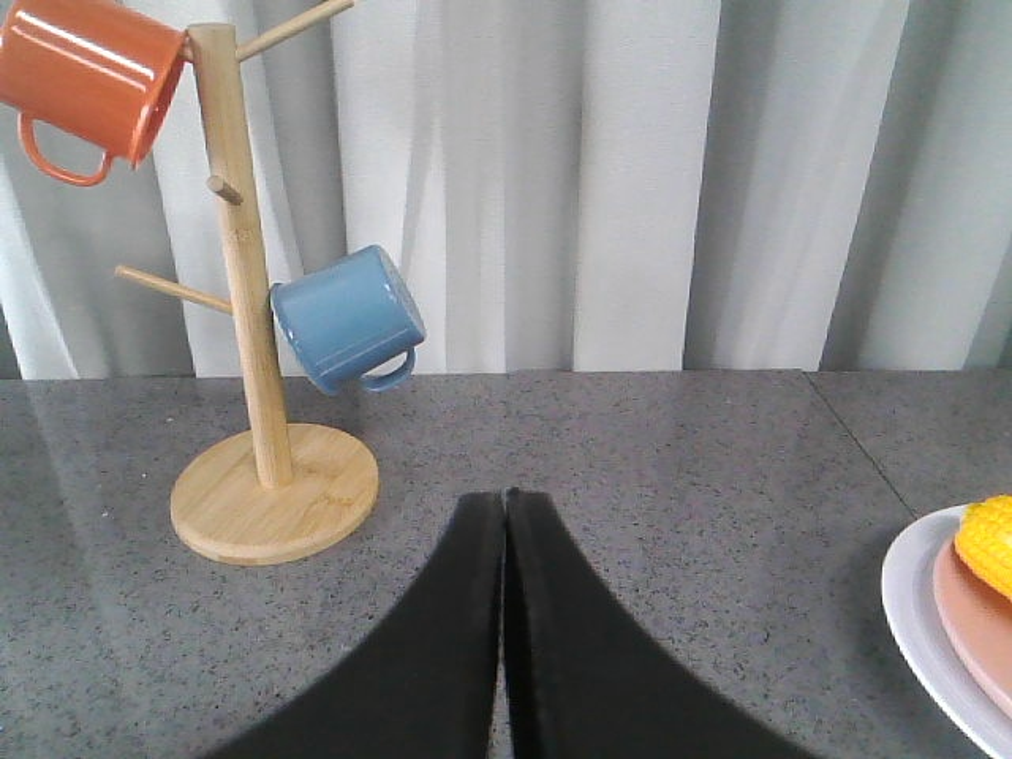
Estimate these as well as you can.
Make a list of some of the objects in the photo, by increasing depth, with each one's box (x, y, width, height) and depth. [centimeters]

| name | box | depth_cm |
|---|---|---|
| orange mug | [0, 0, 185, 187] | 35.8 |
| pink plate | [933, 541, 79, 177] | 40.4 |
| yellow corn | [955, 495, 57, 104] | 40.9 |
| white plate | [882, 506, 130, 253] | 41.7 |
| blue mug | [270, 245, 155, 150] | 44.4 |
| wooden mug rack | [115, 0, 265, 565] | 51.3 |
| white curtain | [0, 0, 1012, 378] | 60.4 |

